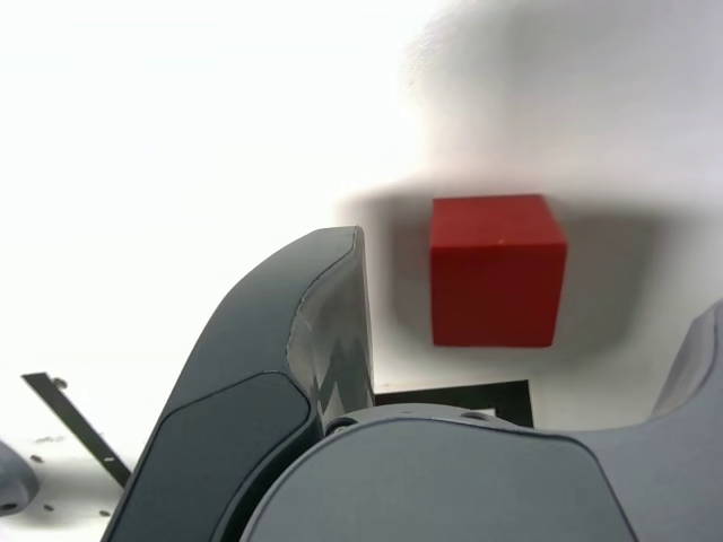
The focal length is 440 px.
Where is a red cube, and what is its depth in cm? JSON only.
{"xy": [498, 268], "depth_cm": 13.0}
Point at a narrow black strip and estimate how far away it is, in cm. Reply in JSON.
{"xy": [73, 424], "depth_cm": 28.5}
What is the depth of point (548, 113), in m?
0.146
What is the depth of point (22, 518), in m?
0.371
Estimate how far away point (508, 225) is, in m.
0.139
